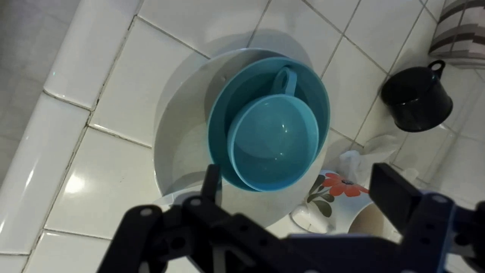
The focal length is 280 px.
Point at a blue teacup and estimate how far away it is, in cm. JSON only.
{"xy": [272, 145], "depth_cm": 32.1}
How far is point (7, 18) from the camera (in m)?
0.938
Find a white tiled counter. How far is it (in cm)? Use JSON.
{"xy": [107, 182], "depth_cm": 28.6}
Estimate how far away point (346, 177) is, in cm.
41.3
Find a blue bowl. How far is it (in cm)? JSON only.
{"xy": [246, 90], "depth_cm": 28.5}
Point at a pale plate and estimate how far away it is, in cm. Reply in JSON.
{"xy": [183, 143], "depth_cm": 29.4}
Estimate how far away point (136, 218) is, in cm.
10.3
